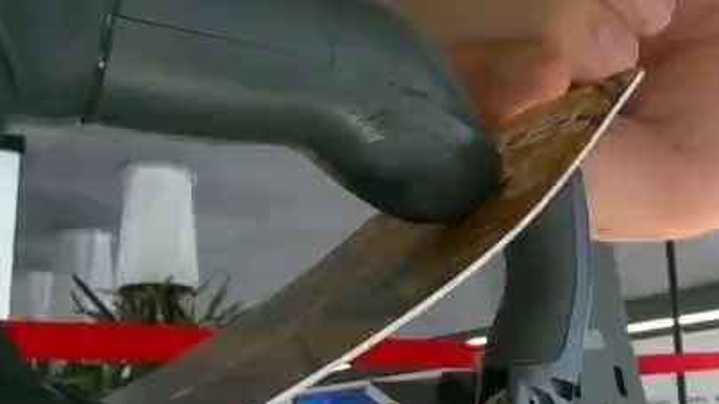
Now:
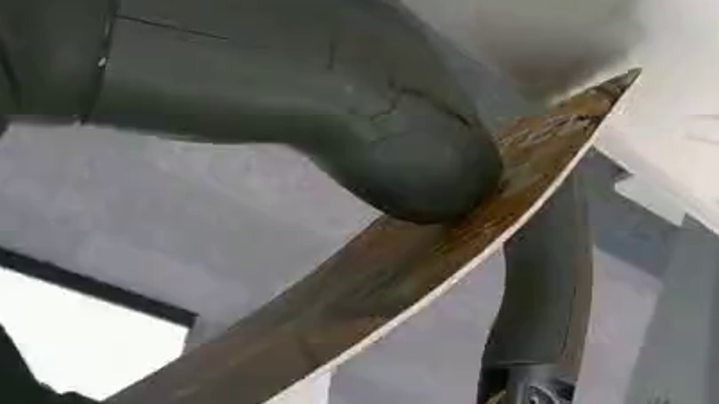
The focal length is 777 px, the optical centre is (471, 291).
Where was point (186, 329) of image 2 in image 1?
[17, 151]
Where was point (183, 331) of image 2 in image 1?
[13, 153]
